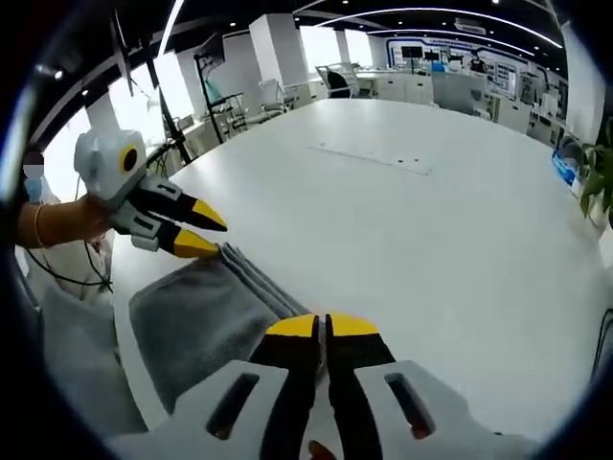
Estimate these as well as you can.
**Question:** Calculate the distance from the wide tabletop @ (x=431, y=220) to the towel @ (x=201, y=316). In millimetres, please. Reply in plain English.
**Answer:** A string stretched from the wide tabletop @ (x=431, y=220) to the towel @ (x=201, y=316) would measure 286 mm.

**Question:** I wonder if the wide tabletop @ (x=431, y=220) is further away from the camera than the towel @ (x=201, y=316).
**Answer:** Yep

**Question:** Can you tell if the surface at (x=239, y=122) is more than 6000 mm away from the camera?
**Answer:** Nope

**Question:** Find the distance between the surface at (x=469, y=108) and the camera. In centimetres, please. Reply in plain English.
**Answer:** Looking through the camera, the surface at (x=469, y=108) is about 135.5 cm away.

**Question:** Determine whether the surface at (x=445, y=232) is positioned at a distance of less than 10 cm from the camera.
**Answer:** Nope

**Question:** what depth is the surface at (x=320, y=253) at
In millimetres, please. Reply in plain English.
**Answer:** Seen from the camera, the surface at (x=320, y=253) lies at a depth of 235 mm.

